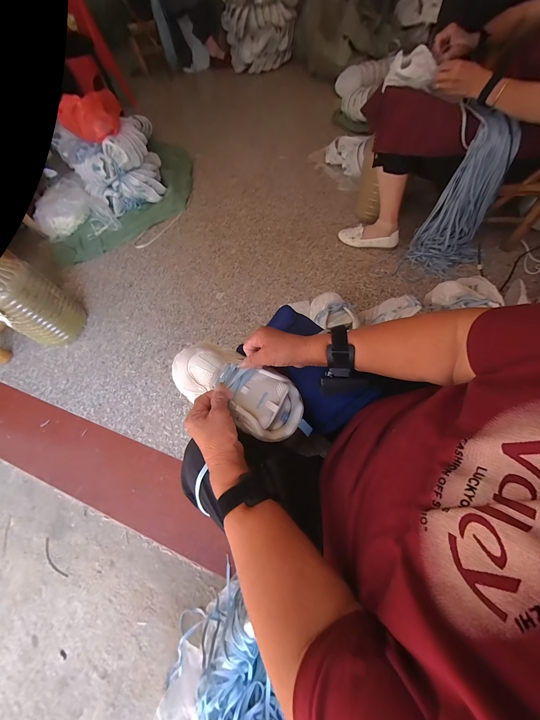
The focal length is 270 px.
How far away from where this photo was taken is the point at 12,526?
819mm

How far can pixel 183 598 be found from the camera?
2.321 ft

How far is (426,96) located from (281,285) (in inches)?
27.15

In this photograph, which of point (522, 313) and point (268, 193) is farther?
point (268, 193)

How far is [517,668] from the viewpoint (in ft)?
0.395

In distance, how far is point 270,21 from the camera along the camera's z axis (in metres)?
1.767

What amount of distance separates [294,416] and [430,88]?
39.62 inches

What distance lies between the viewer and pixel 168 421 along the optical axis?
2.918ft

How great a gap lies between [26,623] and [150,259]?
129.4 centimetres

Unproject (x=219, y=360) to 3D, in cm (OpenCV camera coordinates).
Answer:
(-8.7, 0.0, 45.7)

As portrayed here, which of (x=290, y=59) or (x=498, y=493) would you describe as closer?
(x=498, y=493)

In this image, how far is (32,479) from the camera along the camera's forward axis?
0.843 m

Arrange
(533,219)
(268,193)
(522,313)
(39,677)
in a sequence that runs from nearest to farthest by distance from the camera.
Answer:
(522,313) < (39,677) < (533,219) < (268,193)

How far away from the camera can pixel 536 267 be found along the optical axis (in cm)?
94.9

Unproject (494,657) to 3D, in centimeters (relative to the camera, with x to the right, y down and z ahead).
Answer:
(10.9, 14.4, 12.8)

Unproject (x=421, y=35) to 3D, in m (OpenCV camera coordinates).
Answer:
(0.845, -1.806, 1.477)

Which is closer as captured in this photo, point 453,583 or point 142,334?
point 453,583

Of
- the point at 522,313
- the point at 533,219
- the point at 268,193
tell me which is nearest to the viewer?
the point at 522,313

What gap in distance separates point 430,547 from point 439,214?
110.1 cm

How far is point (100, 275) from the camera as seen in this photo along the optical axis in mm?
1196

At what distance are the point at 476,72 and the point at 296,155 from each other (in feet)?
3.078

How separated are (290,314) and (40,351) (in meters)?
1.087

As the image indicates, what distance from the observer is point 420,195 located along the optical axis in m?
1.208
